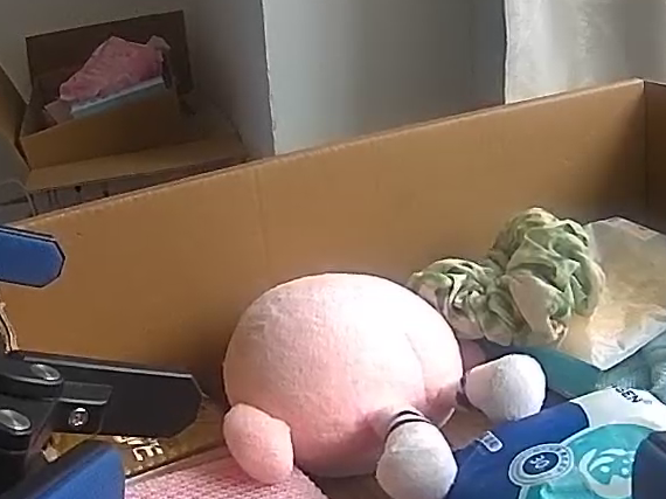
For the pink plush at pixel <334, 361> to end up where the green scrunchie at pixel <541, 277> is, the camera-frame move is 3.7 inches right, 1.3 inches up and 2.3 inches forward.
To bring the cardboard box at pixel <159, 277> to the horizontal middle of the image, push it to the right.
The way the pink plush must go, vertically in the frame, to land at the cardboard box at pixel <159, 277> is up.
